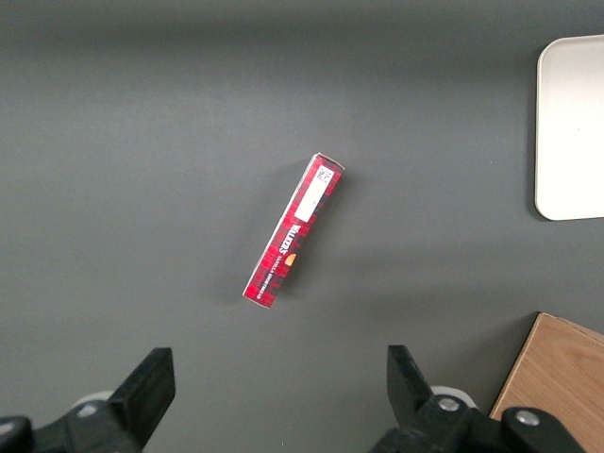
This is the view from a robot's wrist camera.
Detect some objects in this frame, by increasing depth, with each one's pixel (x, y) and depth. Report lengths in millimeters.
red plaid box: [322, 174], 468 mm
brown wooden box: [559, 370], 509 mm
white plastic tray: [569, 180], 552 mm

